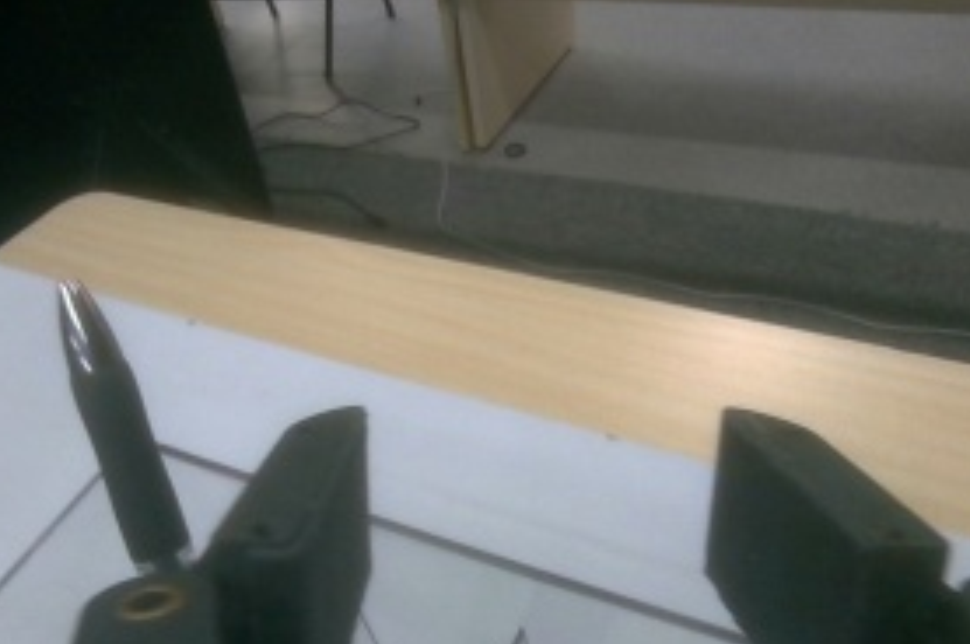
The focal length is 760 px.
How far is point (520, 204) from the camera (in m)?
1.57
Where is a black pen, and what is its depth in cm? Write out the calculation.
Location: (103, 386)
Endpoints: (88, 437), (144, 417)
Apparent size = sqrt((144 - 88)^2 + (437 - 417)^2) = 59 px
Physical size ≈ 1.1 cm
Depth = focal length * physical size / apparent size = 760 * 1.1 / 59 = 14.2 cm
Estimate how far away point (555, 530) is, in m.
0.25
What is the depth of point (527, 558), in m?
0.25
